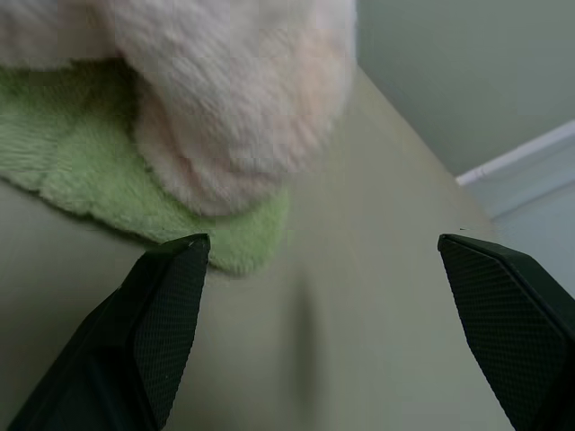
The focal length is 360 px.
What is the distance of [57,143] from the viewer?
0.10 metres

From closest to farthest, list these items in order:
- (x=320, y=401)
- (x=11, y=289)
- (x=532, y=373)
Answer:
(x=532, y=373)
(x=11, y=289)
(x=320, y=401)

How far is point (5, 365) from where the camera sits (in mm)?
87

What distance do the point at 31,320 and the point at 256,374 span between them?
8.0cm

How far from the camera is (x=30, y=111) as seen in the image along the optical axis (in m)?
0.10

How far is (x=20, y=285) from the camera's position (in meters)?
0.10

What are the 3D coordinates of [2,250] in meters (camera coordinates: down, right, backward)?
(0.009, -0.080, -0.098)

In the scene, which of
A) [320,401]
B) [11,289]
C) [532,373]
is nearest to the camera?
[532,373]

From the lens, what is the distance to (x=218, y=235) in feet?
0.47

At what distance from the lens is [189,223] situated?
4.87 inches

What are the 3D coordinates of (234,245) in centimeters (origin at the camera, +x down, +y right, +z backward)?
(1.2, -2.3, -15.5)

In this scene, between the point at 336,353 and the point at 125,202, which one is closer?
the point at 125,202

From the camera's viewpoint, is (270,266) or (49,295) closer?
(49,295)

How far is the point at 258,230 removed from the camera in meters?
0.18

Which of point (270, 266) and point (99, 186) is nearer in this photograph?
point (99, 186)

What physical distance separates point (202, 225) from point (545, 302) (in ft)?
0.34

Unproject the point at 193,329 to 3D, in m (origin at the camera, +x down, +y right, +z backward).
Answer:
(0.028, -0.024, -0.090)

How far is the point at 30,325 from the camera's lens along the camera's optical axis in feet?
0.31

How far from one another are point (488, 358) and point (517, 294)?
0.02 meters

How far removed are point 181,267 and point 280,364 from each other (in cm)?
9.0

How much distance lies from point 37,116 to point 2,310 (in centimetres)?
5.4

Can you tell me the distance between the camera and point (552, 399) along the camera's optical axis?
0.06 meters
